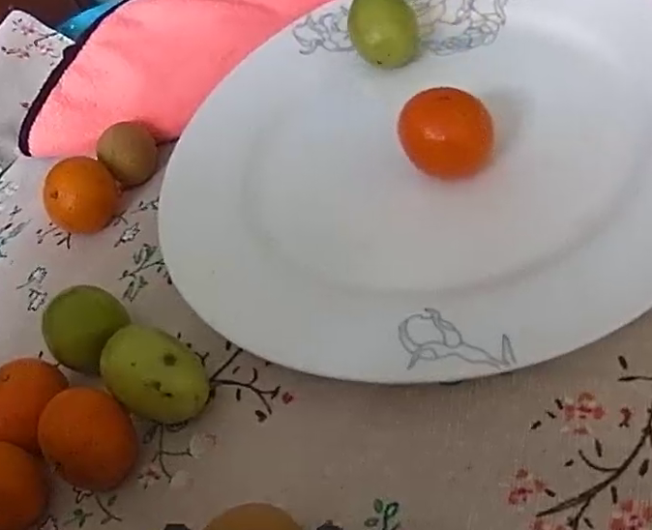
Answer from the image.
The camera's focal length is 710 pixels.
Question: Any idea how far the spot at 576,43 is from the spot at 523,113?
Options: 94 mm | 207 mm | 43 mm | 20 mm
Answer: 43 mm

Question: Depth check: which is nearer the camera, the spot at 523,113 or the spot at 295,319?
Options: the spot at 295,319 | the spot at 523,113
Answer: the spot at 295,319

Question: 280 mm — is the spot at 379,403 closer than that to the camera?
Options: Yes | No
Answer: Yes

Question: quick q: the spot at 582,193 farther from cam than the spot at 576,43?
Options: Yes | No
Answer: No

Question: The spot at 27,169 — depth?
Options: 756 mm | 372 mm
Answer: 372 mm

